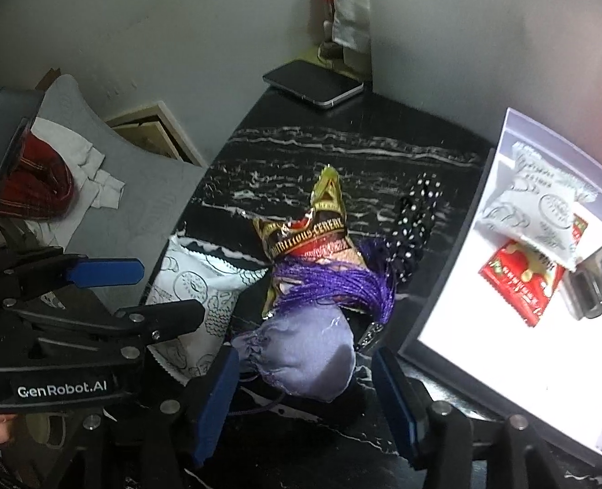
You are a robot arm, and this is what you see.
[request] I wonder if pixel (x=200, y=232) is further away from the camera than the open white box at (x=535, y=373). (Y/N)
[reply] Y
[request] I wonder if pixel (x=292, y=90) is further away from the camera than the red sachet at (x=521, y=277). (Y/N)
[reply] Y
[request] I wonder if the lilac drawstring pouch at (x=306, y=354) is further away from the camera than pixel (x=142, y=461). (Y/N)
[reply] Y
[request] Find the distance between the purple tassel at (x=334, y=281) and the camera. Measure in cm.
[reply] 15.0 centimetres
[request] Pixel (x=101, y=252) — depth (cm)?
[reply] 56.9 centimetres
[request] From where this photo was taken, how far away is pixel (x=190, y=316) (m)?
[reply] 0.136 metres
